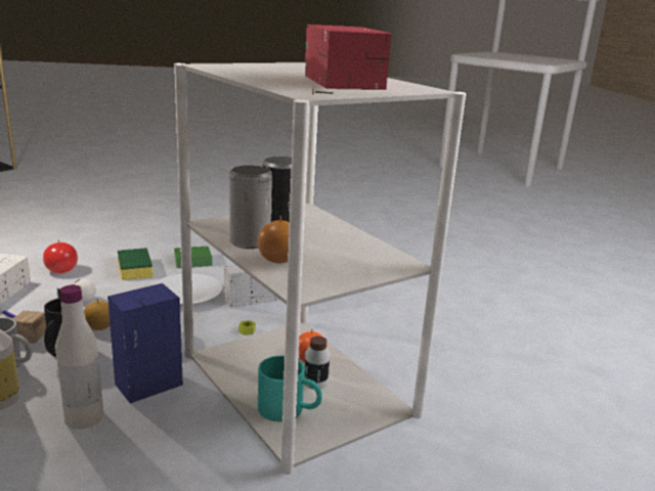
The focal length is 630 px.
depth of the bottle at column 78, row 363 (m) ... 0.94
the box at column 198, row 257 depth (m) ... 1.57
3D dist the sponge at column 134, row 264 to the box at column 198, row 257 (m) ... 0.16
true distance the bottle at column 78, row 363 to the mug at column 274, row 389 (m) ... 0.30
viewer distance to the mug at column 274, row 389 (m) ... 1.00
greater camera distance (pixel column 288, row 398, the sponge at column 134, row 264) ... sponge at column 134, row 264
